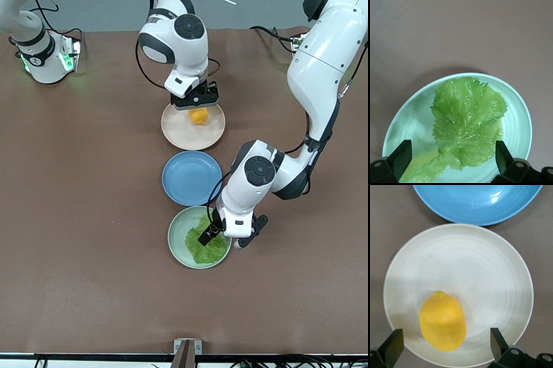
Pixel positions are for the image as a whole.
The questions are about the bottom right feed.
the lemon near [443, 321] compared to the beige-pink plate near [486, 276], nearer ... the lemon
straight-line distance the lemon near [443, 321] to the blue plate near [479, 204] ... 17.3 cm
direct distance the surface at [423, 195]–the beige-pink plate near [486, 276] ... 14.6 cm
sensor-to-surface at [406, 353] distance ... 26.3 cm
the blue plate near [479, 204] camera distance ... 21.8 cm
